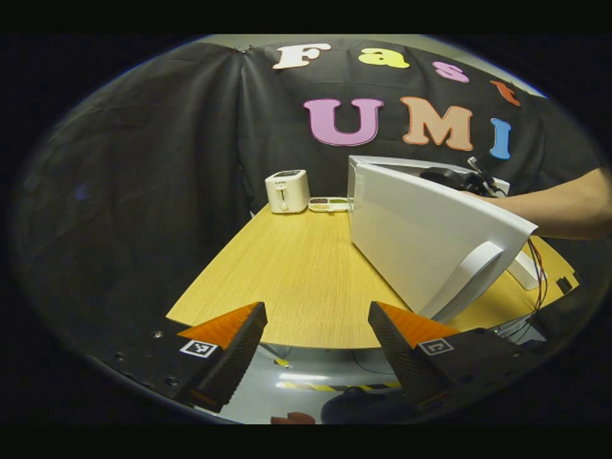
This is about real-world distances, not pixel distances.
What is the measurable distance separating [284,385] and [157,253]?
0.832 m

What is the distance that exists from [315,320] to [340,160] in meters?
0.714

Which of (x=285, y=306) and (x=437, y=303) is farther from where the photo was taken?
(x=285, y=306)

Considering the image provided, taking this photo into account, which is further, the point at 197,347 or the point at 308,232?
the point at 308,232

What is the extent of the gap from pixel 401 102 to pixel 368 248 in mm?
707

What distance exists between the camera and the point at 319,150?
2.577 ft

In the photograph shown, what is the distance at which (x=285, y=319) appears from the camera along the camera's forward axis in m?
0.296

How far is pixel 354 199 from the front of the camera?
44.3 cm

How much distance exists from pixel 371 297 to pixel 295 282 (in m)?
0.150

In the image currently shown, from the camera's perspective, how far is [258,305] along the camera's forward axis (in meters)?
0.137

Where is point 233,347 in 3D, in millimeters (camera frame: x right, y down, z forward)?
(-36, 65, 80)

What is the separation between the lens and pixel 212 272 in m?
0.412

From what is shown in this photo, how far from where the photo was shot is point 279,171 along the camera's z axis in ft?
2.781

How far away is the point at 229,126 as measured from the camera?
0.696 meters

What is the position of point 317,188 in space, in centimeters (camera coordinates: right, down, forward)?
(4.8, -20.5, 87.8)

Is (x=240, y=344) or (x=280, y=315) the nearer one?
(x=240, y=344)

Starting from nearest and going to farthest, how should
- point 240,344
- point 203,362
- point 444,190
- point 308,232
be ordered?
point 203,362 < point 240,344 < point 444,190 < point 308,232

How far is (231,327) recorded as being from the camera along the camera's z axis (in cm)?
10.1

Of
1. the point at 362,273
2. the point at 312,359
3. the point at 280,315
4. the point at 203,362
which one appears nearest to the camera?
the point at 203,362

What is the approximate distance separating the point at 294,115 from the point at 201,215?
0.579 metres

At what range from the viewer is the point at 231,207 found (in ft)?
2.850

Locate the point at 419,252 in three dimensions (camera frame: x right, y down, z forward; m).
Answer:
(0.156, 0.036, 0.249)

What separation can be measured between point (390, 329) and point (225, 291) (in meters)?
0.339
